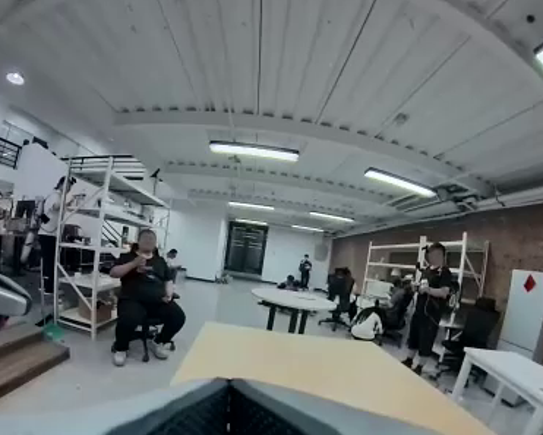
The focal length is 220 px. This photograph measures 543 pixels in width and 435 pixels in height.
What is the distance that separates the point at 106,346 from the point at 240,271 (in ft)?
13.991

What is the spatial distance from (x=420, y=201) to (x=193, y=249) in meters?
5.305

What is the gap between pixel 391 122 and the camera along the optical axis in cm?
263.3

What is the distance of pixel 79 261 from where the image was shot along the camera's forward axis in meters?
3.655

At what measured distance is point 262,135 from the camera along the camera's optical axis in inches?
135.96

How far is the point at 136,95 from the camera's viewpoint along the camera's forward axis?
245.3cm

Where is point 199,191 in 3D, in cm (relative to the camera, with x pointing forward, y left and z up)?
(548.9, 178.3, 71.0)

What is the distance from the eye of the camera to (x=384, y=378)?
2.376ft

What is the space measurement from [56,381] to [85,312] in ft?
3.652

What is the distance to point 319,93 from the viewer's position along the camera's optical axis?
2.401m

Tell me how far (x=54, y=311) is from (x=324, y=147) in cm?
437.3

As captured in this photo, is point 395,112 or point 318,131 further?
point 318,131

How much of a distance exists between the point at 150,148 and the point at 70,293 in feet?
9.844

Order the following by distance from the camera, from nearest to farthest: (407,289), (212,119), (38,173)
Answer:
(212,119), (407,289), (38,173)

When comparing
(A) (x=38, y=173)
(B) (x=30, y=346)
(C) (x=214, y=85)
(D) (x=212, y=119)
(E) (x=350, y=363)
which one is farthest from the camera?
(A) (x=38, y=173)

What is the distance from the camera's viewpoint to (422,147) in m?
2.960

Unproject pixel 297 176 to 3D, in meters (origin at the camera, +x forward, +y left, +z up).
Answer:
(4.914, -0.568, 0.883)

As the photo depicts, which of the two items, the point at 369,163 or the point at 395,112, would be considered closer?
the point at 395,112

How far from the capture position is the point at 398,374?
0.778 meters

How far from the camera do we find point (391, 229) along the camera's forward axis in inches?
224.82

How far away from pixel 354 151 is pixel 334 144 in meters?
0.702

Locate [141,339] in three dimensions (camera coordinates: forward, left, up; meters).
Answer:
(1.990, 1.483, -1.358)

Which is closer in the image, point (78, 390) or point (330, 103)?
point (78, 390)
